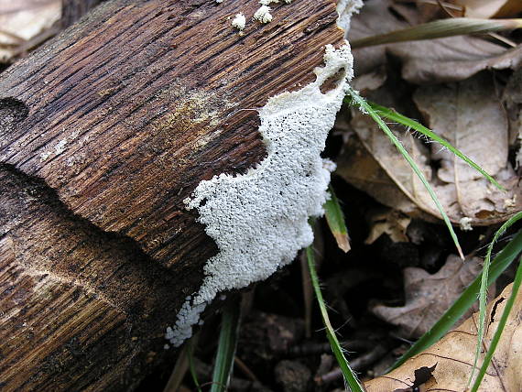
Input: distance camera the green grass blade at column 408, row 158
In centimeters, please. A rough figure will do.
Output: approx. 24 cm
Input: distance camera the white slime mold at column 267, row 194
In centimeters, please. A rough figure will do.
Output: approx. 24 cm
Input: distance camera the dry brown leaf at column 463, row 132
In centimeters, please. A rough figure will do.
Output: approx. 29 cm
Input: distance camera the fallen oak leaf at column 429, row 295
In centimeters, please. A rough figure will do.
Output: approx. 28 cm
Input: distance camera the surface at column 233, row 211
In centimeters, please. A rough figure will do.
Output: approx. 24 cm
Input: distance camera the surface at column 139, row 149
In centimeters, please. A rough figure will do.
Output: approx. 23 cm
